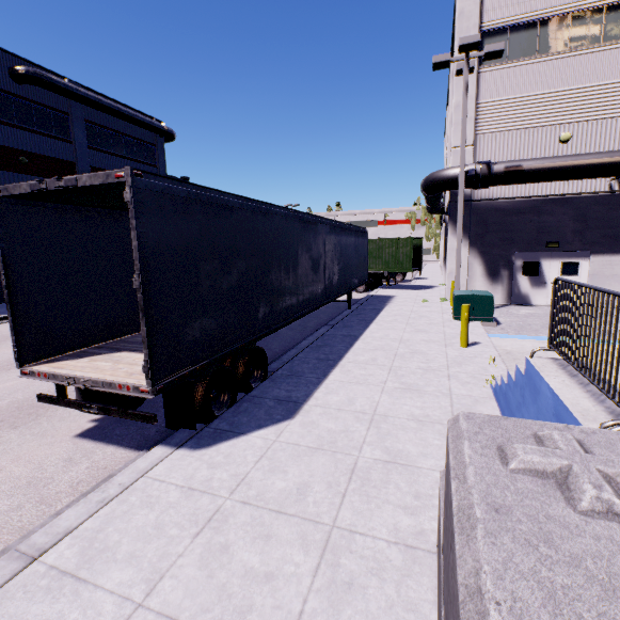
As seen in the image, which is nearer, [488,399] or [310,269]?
[488,399]

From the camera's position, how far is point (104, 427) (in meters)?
6.16

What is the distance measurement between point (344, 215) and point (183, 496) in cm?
7526

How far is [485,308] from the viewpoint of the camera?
12.4 meters

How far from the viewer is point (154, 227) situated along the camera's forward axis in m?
4.36

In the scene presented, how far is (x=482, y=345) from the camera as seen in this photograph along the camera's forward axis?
31.7 ft

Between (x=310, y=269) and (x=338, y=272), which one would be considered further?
(x=338, y=272)

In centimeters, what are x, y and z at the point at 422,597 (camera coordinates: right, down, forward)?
(90, 231, 281)

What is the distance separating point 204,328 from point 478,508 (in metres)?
4.76

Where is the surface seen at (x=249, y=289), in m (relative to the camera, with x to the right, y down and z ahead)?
(-1.19, -0.41, 6.67)

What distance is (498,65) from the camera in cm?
1521

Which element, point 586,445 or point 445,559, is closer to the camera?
point 586,445

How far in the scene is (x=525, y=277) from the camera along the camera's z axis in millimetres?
16431

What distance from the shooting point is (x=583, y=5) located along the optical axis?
1388cm

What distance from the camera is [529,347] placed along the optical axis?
969 centimetres

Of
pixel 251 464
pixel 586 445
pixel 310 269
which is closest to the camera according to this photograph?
pixel 586 445

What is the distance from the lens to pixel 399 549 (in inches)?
128

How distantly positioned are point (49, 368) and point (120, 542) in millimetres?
3173

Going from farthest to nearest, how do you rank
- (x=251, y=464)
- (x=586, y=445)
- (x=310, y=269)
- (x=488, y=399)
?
(x=310, y=269) > (x=488, y=399) > (x=251, y=464) > (x=586, y=445)

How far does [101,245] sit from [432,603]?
7243 millimetres

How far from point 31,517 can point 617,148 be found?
70.3ft

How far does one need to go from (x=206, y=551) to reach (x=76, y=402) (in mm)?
3317

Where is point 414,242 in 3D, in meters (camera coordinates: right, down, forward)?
(7.07, -4.58, 22.95)
